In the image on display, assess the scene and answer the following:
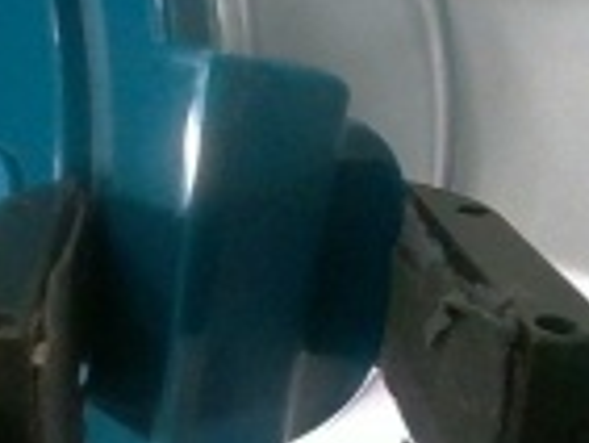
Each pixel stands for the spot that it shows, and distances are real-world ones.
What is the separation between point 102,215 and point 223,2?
0.083 ft

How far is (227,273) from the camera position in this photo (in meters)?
0.088

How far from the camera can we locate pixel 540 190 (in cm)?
14.0

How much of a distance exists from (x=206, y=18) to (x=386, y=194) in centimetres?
3.1

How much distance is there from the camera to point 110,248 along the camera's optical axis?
0.094m

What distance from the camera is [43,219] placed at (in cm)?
8.7

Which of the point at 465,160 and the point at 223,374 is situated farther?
the point at 465,160

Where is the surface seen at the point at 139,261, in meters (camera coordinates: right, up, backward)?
(-0.016, -0.004, -0.090)

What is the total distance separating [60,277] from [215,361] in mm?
18

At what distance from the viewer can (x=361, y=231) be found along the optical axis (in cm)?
10.4

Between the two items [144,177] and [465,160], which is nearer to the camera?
[144,177]

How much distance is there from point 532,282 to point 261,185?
0.084 feet

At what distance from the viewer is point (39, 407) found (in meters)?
0.070

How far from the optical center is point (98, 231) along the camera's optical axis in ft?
0.312

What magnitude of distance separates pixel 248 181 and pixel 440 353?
24 millimetres

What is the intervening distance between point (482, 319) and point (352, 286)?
0.025 meters

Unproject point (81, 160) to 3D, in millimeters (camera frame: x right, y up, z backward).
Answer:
(-24, 7, -101)

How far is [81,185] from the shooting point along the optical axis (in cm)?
9.7

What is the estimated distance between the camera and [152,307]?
8.9cm

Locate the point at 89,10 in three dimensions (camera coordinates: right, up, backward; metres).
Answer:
(-0.022, 0.023, -0.095)
